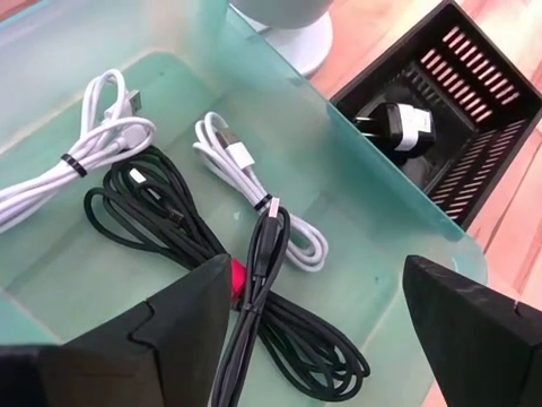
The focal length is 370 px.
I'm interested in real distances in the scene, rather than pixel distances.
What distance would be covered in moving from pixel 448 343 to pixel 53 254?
202 millimetres

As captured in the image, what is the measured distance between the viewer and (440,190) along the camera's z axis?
27.2cm

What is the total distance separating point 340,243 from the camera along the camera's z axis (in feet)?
0.820

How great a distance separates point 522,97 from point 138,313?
31.2cm

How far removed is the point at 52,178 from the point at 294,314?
147 millimetres

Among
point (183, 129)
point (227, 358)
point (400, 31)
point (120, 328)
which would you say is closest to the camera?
point (120, 328)

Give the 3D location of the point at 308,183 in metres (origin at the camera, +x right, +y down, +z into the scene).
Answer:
(0.027, -0.014, 0.255)

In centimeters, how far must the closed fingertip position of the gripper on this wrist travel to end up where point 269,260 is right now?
9.7

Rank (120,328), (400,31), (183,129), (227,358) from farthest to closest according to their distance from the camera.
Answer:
(400,31) > (183,129) > (227,358) > (120,328)

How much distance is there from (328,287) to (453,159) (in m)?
0.153

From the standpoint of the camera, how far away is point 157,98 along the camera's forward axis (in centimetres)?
24.3

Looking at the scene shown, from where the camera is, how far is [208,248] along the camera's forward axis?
0.212 m

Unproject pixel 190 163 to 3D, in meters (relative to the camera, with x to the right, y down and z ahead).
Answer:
(-0.052, -0.026, 0.238)

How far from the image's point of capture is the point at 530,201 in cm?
31.0

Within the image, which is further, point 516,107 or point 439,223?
point 516,107

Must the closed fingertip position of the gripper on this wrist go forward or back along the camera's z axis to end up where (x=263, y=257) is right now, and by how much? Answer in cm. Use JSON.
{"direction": "forward", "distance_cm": 9.5}

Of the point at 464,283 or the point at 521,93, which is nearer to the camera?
the point at 464,283

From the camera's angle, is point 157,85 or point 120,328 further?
point 157,85

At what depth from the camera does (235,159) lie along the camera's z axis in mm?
222

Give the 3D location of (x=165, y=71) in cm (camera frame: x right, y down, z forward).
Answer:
(-7.1, -8.9, 25.0)

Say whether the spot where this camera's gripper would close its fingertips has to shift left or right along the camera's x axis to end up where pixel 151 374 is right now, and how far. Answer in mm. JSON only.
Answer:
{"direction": "left", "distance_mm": 33}

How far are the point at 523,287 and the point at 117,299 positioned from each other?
30.0 cm

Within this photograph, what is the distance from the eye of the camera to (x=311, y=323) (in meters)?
0.210

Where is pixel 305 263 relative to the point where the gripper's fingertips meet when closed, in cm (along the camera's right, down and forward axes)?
(0.7, 1.8, 12.2)

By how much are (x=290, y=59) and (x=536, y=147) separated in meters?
0.248

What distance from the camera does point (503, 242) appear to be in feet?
0.951

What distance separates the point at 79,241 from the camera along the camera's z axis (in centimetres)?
20.9
